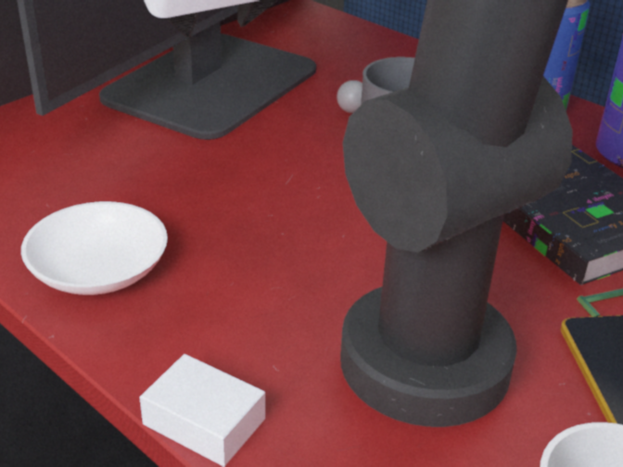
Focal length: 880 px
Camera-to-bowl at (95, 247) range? 73.8 centimetres.
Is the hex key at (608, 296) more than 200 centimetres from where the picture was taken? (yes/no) No.
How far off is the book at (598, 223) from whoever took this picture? 75.3 centimetres.
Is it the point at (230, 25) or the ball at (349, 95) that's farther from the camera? The point at (230, 25).
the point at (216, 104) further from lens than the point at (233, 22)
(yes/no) No.
